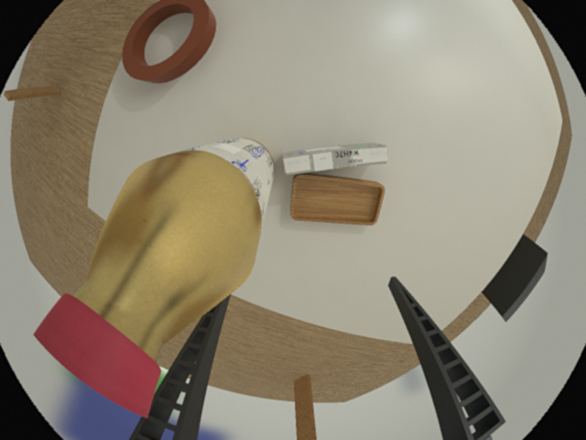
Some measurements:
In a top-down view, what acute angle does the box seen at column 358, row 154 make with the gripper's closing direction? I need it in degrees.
7 degrees
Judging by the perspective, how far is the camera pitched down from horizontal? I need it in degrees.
64 degrees
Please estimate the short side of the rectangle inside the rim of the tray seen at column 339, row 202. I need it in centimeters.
4 cm
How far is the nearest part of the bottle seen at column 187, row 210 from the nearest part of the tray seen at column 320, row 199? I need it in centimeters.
2 cm
